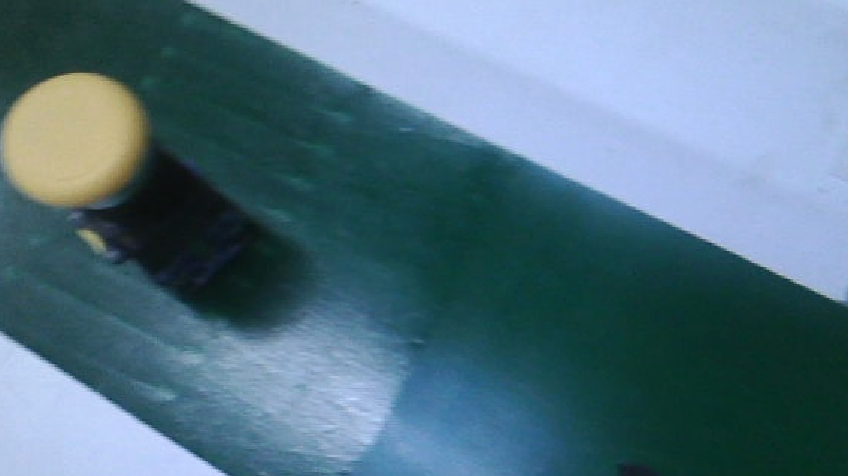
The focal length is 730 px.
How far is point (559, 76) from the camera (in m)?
0.345
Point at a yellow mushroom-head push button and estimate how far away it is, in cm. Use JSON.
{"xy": [79, 151], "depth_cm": 17.6}
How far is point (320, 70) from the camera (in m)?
0.273
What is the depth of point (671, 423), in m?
0.230
